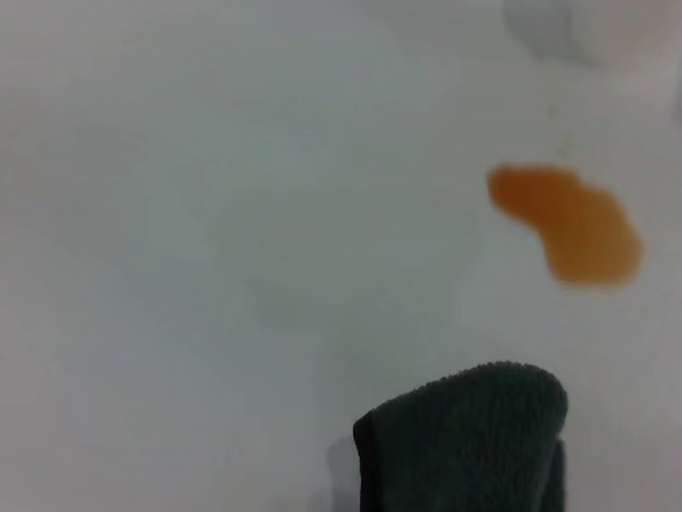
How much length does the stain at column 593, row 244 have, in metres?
0.063

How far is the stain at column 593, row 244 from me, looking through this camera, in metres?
0.311

